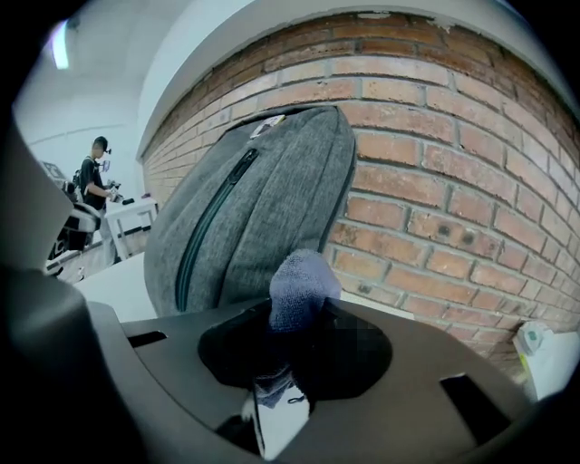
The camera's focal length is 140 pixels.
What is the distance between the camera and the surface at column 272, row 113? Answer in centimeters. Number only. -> 20
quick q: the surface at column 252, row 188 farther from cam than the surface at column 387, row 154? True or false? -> false
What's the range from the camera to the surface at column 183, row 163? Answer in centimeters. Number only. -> 54
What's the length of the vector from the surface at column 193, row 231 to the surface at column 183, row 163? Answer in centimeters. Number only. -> 75
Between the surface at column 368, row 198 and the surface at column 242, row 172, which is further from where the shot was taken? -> surface at column 368, row 198
